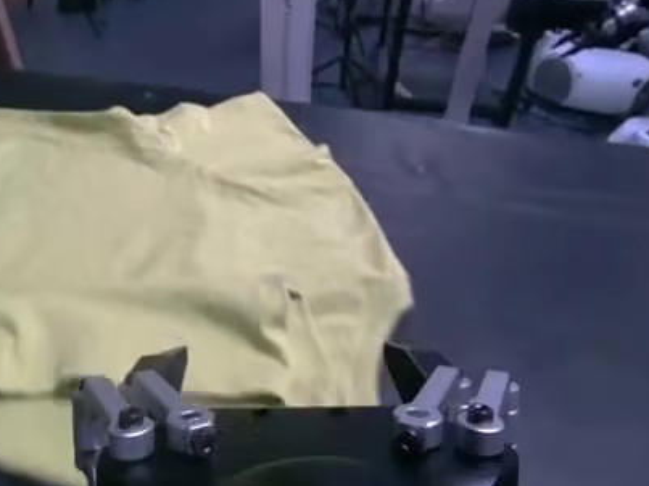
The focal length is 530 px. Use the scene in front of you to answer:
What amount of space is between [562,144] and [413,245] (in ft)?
0.769

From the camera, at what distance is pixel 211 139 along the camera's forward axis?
47.2 cm

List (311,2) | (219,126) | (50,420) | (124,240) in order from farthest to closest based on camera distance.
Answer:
(311,2) > (219,126) > (124,240) > (50,420)

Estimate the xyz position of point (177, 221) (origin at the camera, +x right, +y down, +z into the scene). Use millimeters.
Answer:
(-106, -16, 373)

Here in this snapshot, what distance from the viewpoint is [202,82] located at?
102.61 inches

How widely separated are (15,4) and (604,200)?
12.641ft

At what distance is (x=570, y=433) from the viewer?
0.281m

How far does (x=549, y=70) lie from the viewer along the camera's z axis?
8.733 ft

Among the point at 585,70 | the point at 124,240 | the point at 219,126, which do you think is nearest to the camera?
the point at 124,240

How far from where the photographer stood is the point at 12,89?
0.524 meters

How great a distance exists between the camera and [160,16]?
3.310 metres

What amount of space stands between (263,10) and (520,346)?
0.995m

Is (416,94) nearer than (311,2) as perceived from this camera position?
No

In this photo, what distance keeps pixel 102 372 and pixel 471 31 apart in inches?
53.70

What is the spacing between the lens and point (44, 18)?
3131 millimetres

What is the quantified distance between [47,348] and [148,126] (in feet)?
0.839

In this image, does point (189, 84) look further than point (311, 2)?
Yes

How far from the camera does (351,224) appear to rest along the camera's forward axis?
1.296ft

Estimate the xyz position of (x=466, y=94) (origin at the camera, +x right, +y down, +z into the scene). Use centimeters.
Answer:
(38.1, -40.6, 149.0)

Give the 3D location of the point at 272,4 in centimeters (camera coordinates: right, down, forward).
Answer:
(-11.0, -50.5, 110.5)

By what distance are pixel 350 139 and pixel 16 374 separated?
1.134 feet

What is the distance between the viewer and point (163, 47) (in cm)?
293.1
